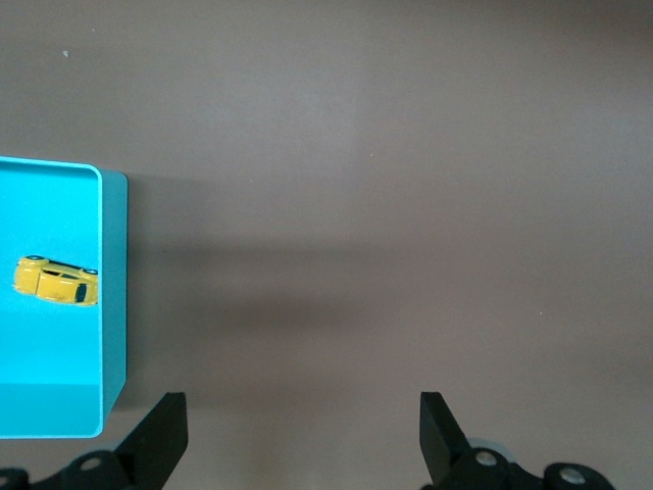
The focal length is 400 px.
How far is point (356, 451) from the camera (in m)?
0.640
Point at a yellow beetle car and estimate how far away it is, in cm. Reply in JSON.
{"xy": [55, 281], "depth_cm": 49.2}
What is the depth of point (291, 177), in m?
0.537
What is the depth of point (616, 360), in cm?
66.7
